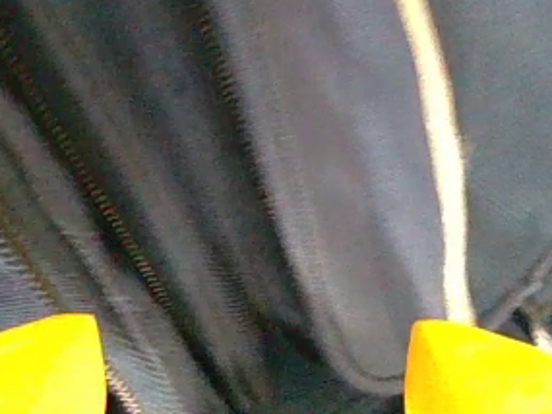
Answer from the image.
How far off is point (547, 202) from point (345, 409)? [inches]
About 4.1 inches, straight-line.
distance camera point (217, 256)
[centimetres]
Around 16.0 centimetres.
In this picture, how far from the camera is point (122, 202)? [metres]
Somewhere near 0.137 metres.
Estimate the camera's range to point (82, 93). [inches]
4.9 inches from the camera.
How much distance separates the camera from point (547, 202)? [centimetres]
Roughly 25.4 centimetres from the viewpoint.
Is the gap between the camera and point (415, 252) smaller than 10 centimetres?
no
